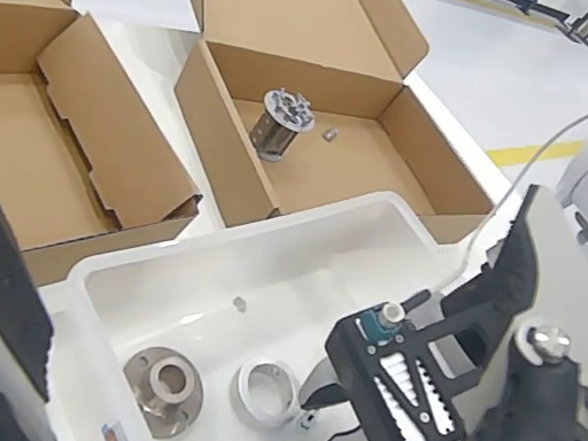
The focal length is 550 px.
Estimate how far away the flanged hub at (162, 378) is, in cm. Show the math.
Physical span ≈ 5.7 cm
Edges: (149, 347), (186, 431)
Span in pixels = √((186 - 149)² + (431 - 347)²) = 92 px
Distance = focal length · physical span / span in pixels = 550 · 5.7 / 92 = 34.1 cm
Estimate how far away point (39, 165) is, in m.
0.44
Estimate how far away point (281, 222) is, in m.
0.39
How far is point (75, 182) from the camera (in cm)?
44.6
